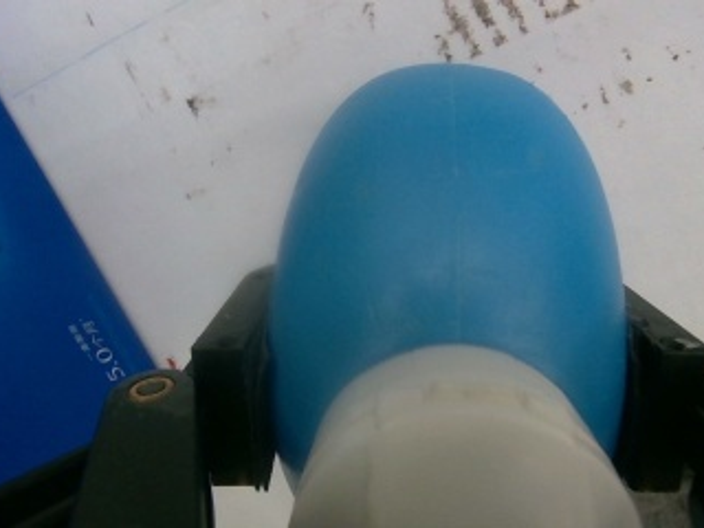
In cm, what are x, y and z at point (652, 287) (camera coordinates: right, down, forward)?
(14.6, 1.1, 22.4)

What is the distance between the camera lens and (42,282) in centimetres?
21.4

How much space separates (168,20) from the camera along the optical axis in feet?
0.712

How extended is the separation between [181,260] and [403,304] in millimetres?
197

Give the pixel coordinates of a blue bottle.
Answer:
[449, 232]

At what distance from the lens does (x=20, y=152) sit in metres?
0.230

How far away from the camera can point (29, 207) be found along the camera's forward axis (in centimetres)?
22.2

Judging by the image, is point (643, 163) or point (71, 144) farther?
point (71, 144)

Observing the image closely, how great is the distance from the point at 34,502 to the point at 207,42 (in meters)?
0.203

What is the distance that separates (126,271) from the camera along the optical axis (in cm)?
24.9

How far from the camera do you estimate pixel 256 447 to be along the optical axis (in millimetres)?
77

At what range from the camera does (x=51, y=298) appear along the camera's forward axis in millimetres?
215

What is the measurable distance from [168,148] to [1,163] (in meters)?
0.069

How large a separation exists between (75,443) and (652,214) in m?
0.271

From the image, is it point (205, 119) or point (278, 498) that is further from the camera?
point (278, 498)

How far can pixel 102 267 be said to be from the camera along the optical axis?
0.819 ft

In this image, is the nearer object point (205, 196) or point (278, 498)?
point (205, 196)

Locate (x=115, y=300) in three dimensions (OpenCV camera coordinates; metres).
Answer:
(-0.121, 0.019, 0.251)
